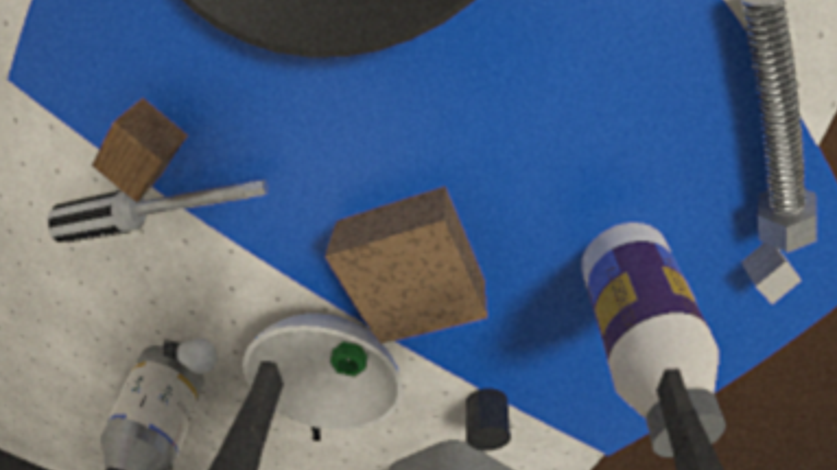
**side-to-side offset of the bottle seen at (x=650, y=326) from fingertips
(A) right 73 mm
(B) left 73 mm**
(A) right 73 mm

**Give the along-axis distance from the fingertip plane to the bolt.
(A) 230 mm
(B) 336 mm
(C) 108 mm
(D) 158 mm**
(C) 108 mm

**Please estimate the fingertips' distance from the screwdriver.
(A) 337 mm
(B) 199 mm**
(B) 199 mm

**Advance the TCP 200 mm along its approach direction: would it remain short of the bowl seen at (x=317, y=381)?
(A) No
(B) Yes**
(A) No

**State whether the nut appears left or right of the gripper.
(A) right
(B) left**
(B) left

